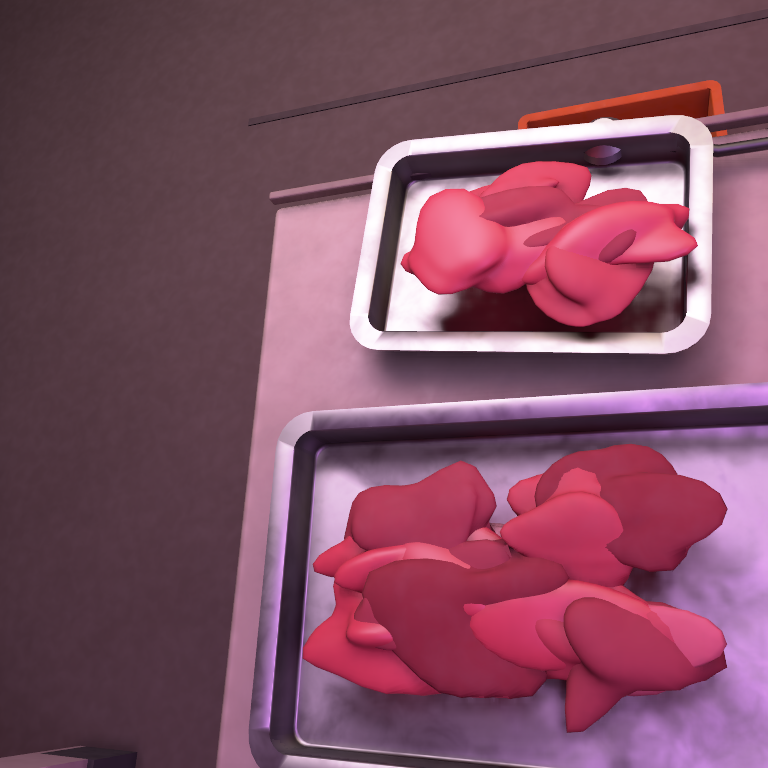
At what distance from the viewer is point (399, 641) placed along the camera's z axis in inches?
38.10

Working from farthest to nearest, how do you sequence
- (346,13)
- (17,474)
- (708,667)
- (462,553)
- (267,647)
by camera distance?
(346,13) → (17,474) → (267,647) → (462,553) → (708,667)

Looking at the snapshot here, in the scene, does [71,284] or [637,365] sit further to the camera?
[71,284]

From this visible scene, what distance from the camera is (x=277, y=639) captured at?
1.077 meters

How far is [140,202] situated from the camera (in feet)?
9.225

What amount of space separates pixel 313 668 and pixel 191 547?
1.220 meters

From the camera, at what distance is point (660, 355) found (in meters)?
1.108

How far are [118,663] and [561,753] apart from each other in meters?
1.630

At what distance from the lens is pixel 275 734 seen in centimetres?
104.8

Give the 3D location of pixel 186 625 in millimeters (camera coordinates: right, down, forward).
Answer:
(-579, 708, 2160)

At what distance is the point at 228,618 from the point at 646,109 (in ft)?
6.056

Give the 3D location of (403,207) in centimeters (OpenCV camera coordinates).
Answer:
(3.6, -32.3, 134.7)

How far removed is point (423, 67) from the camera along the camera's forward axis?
256.7 centimetres

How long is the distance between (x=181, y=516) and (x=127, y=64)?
6.557 ft

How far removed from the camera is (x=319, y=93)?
2.690m

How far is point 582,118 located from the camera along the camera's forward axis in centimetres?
206.0

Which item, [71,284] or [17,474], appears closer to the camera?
[17,474]

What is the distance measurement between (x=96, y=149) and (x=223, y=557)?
1.815 meters

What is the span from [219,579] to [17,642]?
0.737 m

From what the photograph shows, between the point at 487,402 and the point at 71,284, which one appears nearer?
the point at 487,402

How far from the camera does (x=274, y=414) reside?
4.263 feet

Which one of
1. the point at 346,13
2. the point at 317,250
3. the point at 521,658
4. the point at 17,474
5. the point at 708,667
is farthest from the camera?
the point at 346,13

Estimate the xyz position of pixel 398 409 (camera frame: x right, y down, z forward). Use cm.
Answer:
(2.2, 3.9, 113.4)
